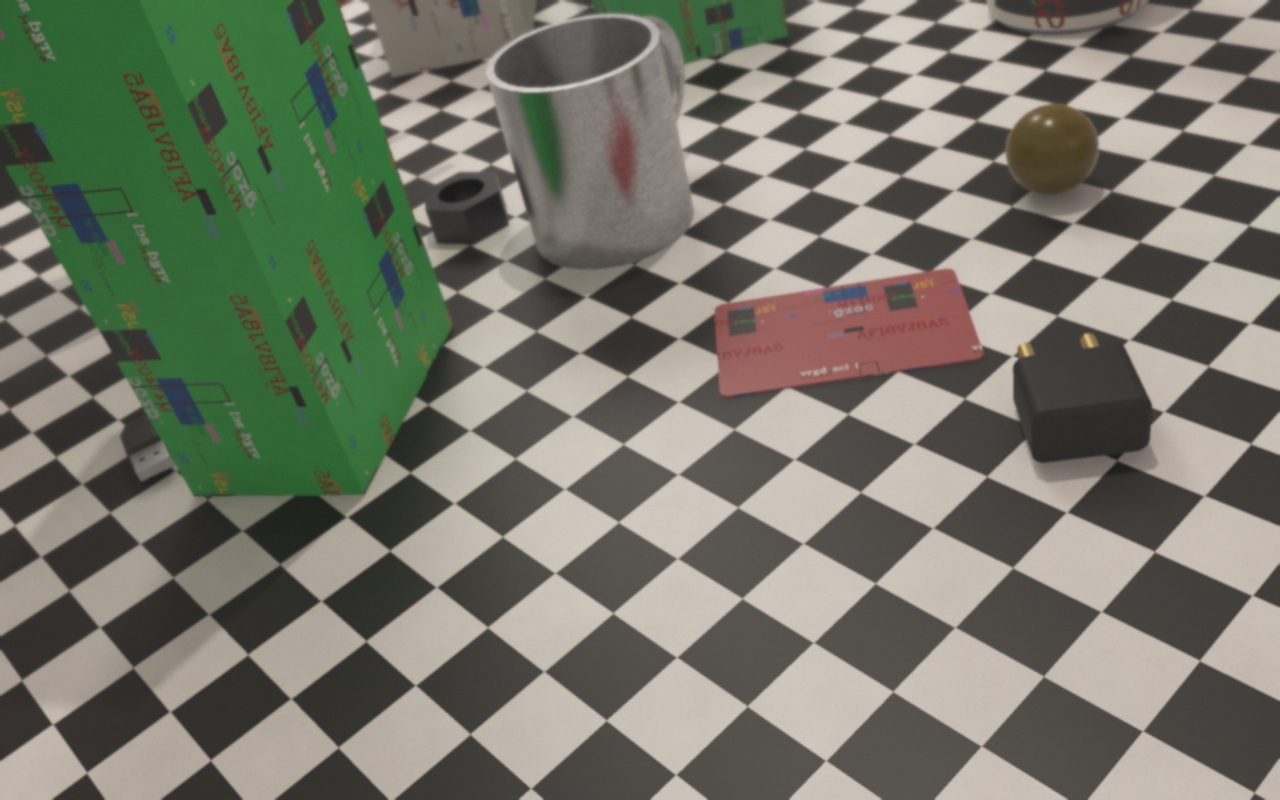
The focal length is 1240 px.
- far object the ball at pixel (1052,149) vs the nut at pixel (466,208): nut
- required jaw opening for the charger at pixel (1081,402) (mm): 35
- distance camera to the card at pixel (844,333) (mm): 422
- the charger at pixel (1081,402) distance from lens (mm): 344
